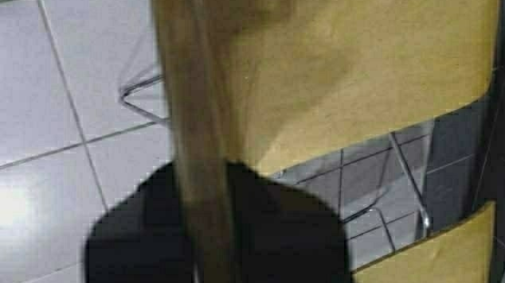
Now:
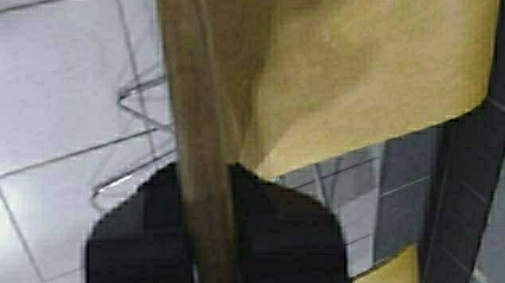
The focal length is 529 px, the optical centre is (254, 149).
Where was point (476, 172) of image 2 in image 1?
out of view
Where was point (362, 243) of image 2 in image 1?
[408, 219]
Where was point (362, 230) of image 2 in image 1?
[409, 206]
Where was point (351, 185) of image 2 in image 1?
[401, 160]
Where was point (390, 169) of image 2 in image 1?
[437, 145]
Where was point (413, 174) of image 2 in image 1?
[458, 151]
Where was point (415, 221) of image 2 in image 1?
[458, 198]
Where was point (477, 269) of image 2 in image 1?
out of view
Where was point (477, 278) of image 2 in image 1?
out of view
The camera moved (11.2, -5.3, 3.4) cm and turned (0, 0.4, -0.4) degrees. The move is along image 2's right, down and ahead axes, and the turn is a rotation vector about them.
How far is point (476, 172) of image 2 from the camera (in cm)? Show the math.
Same point in image 1: out of view, so can't triangulate
Estimated depth: about 126.2 cm
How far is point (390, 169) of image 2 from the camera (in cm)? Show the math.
Same point in image 1: (437, 145)
Lens distortion: small
Without the rotation = (437, 145) rotated by (0, -0.4, 0.4) degrees = (433, 146)
Parallax in x = 433 - 390 = 43 px
Pixels from centre = 433 - 254 = 179 px
Depth = (focal length * move right - pixels from centre * move ahead) / parallax = (529 * 11.2 - 179 * 3.4) / 43 = (5924.8 - 608.6) / 43 = 5316.2 / 43 = 123.6 cm
